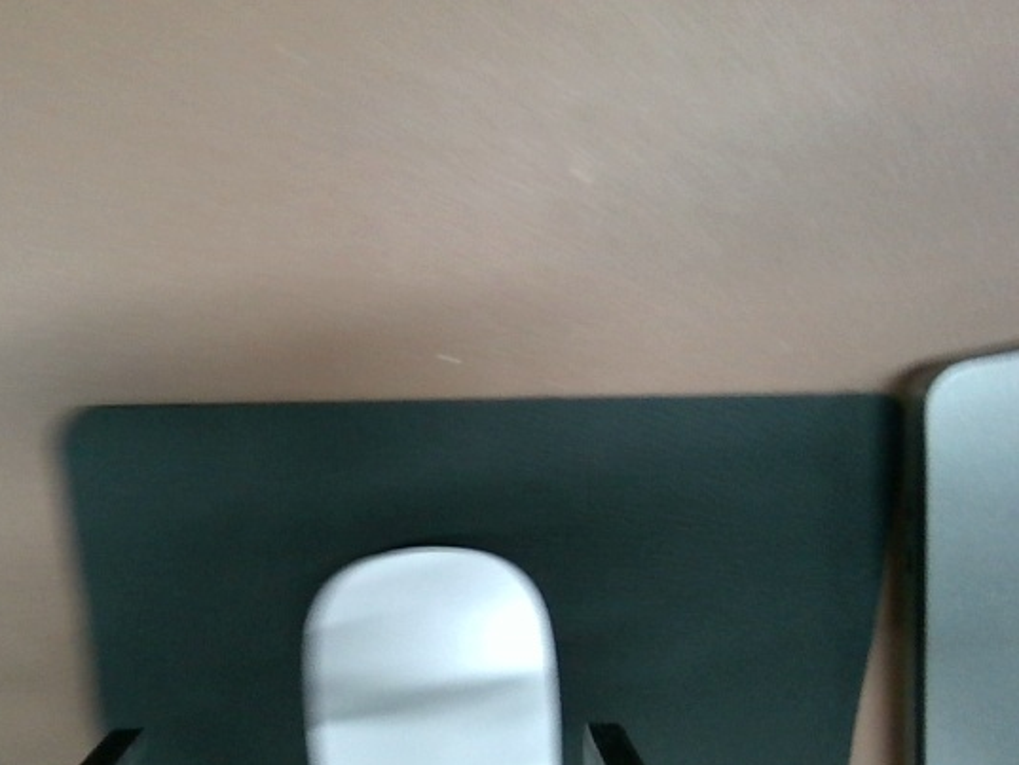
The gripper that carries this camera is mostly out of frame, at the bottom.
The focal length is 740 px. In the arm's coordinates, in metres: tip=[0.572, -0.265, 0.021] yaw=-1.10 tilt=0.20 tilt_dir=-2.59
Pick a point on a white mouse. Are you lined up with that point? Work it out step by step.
White mouse: at (431, 722)
Where the gripper would land: (373, 704)
Offset right in the picture ~ 0.013 m
Offset up in the picture ~ -0.005 m
Picture right, in the arm's axes = (cos(yaw), sin(yaw)) = (cos(-1.10), sin(-1.10)) = (0.454, -0.891)
Picture up, in the arm's axes = (-sin(yaw), cos(yaw)) = (0.891, 0.454)
Move = offset right * picture right + offset up * picture up = 0.013 * (0.454, -0.891) + (-0.005) * (0.891, 0.454) = (0.001, -0.014) m
New position = tip + move = (0.572, -0.265) + (0.001, -0.014) = (0.573, -0.279) m
Distance to move = sqrt(0.001**2 + (-0.014)**2) = 0.014 m
Lined up (within 0.02 m)? 0.014 < 0.02, so yes
